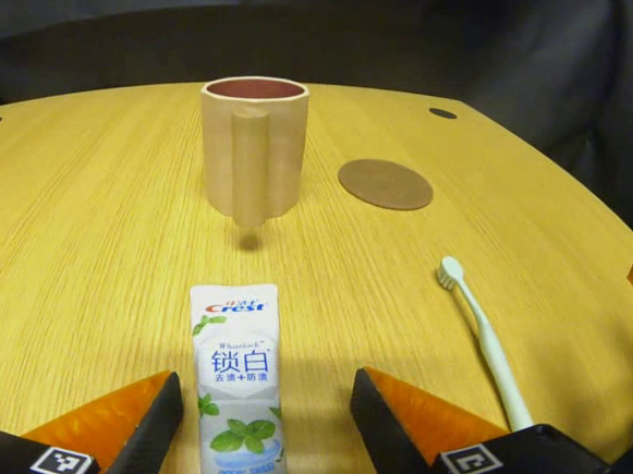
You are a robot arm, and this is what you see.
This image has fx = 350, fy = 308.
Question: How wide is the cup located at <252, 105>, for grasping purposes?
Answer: That'd be about 2.7 inches.

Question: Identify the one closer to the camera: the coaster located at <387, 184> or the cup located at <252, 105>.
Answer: The cup, I think.

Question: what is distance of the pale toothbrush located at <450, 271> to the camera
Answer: Roughly 8.1 inches from the viewpoint.

